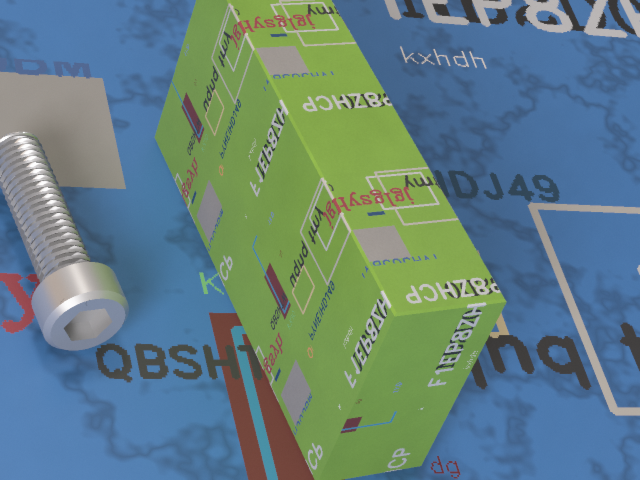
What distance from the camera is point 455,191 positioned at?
30.74 inches

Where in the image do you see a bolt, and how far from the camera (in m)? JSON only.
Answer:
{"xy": [58, 252], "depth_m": 0.661}

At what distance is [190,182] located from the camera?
723 mm

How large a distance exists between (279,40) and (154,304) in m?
0.106

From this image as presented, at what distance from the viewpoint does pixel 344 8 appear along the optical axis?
2.776 ft

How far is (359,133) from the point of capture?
0.647 m

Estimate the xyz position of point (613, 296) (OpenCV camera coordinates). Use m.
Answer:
(0.118, 0.023, 0.763)

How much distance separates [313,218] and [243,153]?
0.183ft

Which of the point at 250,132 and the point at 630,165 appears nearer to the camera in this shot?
the point at 250,132

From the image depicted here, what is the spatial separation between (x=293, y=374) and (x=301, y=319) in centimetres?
2.2

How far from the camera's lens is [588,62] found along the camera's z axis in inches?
34.26

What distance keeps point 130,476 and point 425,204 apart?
13.4 cm

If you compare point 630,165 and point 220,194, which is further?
point 630,165

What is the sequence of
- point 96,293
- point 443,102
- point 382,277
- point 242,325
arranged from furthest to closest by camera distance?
point 443,102
point 242,325
point 96,293
point 382,277

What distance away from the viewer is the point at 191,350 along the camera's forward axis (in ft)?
2.228

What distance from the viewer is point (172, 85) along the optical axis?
730mm

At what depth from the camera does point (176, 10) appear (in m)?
0.811

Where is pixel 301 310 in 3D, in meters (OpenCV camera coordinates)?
(-0.006, 0.024, 0.649)
